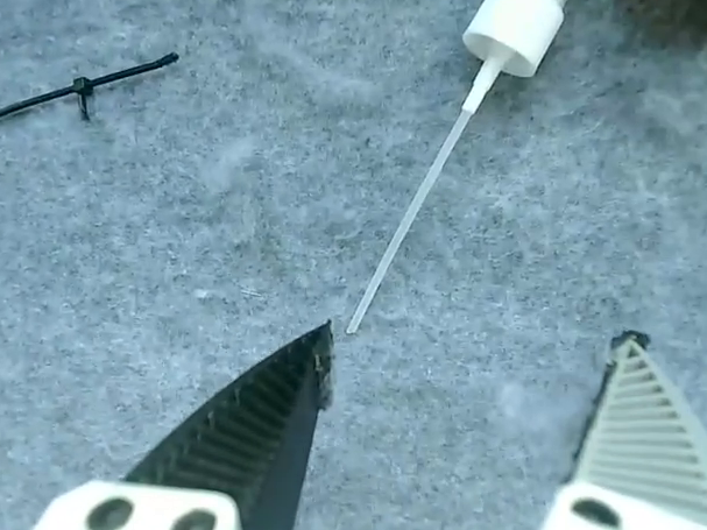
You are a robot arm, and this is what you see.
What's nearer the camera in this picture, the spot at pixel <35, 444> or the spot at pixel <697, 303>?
the spot at pixel <697, 303>
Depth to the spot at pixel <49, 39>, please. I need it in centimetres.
17.3 centimetres
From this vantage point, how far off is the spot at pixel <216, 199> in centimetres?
17.6 centimetres
